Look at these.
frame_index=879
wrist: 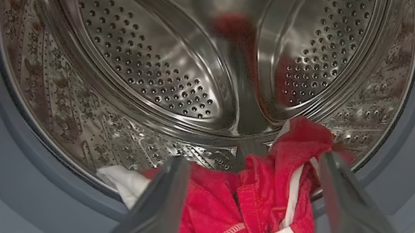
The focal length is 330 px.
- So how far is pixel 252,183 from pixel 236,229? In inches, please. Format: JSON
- {"estimate_in": 1.7}
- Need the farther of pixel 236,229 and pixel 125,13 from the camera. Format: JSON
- {"estimate": "pixel 125,13"}
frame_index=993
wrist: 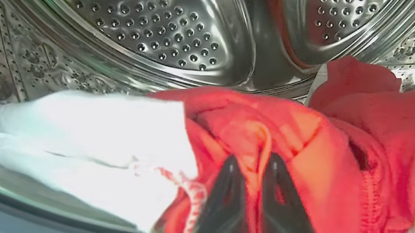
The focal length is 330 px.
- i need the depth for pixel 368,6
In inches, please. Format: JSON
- {"estimate_in": 13.5}
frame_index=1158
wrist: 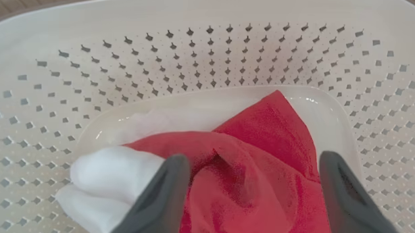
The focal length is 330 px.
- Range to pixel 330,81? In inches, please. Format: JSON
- {"estimate_in": 9.2}
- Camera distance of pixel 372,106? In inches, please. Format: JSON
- {"estimate_in": 8.0}
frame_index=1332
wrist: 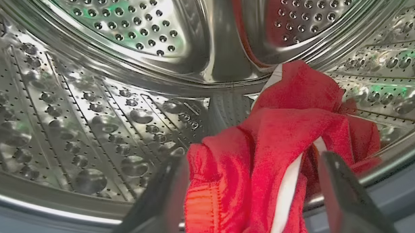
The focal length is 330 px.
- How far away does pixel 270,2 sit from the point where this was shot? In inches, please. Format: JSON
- {"estimate_in": 14.4}
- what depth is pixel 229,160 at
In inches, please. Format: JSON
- {"estimate_in": 5.5}
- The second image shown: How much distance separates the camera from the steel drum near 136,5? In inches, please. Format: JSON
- {"estimate_in": 14.7}
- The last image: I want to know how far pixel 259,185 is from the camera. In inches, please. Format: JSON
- {"estimate_in": 5.4}
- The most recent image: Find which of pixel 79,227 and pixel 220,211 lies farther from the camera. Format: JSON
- {"estimate": "pixel 79,227"}
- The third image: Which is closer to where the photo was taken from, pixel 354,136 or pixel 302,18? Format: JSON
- {"estimate": "pixel 302,18"}
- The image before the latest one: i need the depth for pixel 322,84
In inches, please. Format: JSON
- {"estimate_in": 9.6}
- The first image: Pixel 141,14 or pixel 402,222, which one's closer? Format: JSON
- {"estimate": "pixel 402,222"}
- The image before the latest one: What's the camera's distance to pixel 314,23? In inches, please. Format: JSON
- {"estimate_in": 7.7}
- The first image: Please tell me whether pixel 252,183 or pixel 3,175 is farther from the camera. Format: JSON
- {"estimate": "pixel 252,183"}
